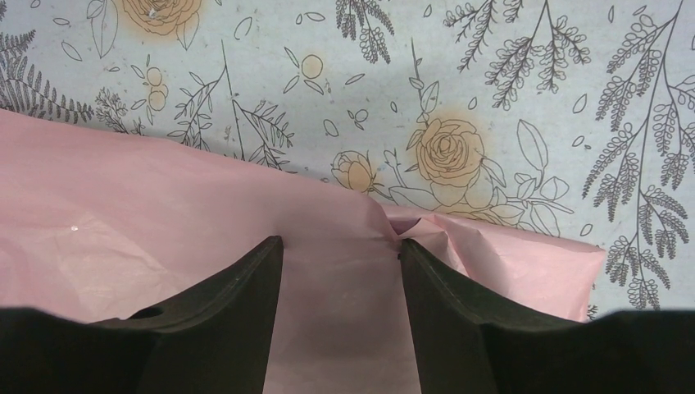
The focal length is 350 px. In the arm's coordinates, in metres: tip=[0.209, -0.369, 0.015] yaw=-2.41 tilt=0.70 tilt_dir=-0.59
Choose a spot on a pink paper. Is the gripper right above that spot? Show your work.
Pink paper: pixel (134, 213)
Going straight down, the gripper lands at: (344, 245)
Gap right in the image ≈ -0.093 m
Gap up in the image ≈ 0.011 m
Image right, in the arm's axes = (cos(yaw), sin(yaw)) = (cos(-2.41), sin(-2.41)) = (-0.744, -0.668)
Image up, in the arm's axes = (-sin(yaw), cos(yaw)) = (0.668, -0.744)
Move = gap right · image right + gap up · image up = -0.093 · (-0.744, -0.668) + 0.011 · (0.668, -0.744) = (0.077, 0.054) m
Target = tip + move = (0.209, -0.369) + (0.077, 0.054) = (0.286, -0.315) m
Length of the move = √(0.077² + 0.054²) = 0.094 m
Lined up (within 0.02 m)? 0.094 ≥ 0.02, so no
